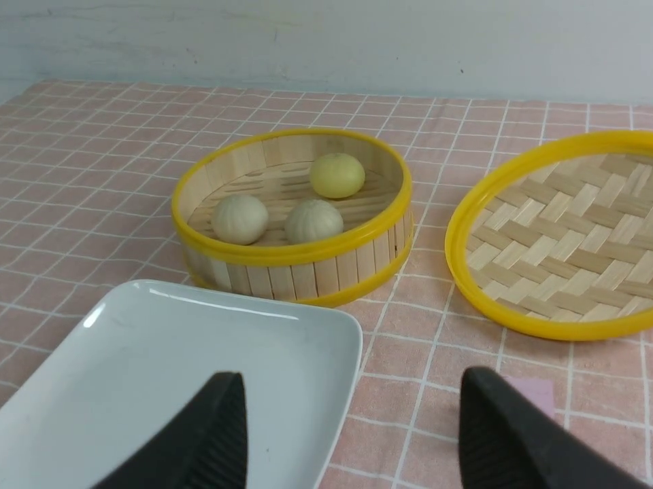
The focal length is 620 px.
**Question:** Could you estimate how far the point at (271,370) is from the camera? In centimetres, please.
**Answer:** 46.6 centimetres

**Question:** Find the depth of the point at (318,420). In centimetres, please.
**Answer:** 42.0 centimetres

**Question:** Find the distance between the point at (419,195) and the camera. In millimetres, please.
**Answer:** 653 millimetres

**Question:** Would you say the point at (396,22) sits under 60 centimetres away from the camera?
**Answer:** No

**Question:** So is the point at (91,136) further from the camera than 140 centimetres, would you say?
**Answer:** No

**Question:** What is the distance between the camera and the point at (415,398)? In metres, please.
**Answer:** 0.433 metres

